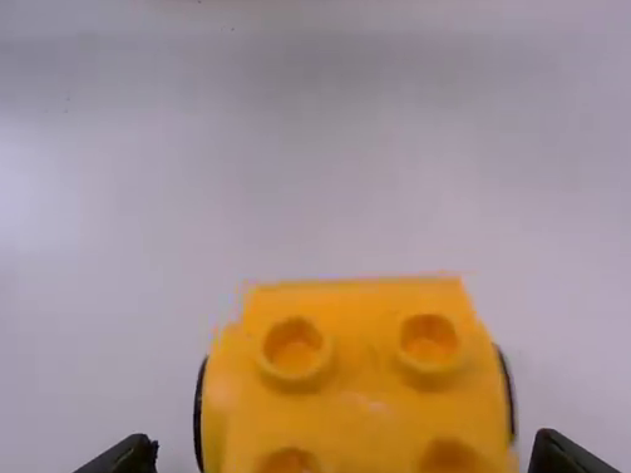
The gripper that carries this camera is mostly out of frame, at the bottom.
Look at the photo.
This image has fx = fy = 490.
If the end effector wanted to touch the studded yellow block near (359,458), how should it shift along each of its own axes? In centimetres, please.
right 0.2 cm, up 2.2 cm, back 2.1 cm
